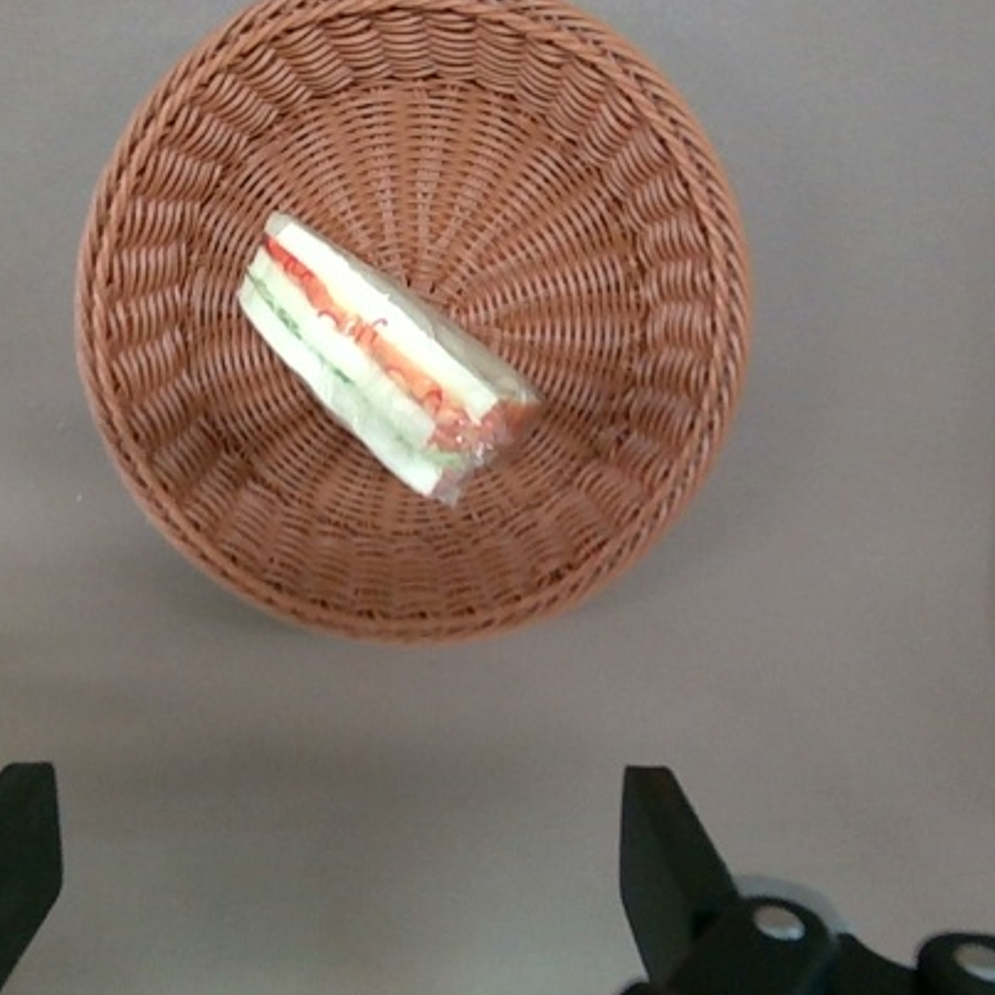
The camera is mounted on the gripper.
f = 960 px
The span of the sandwich at (376, 356) from edge to edge is 2.2 inches.
Looking through the camera, the sandwich at (376, 356) is about 14.7 inches away.
The distance from the camera to the round reddish-brown wicker basket at (156, 216) is 16.6 inches.
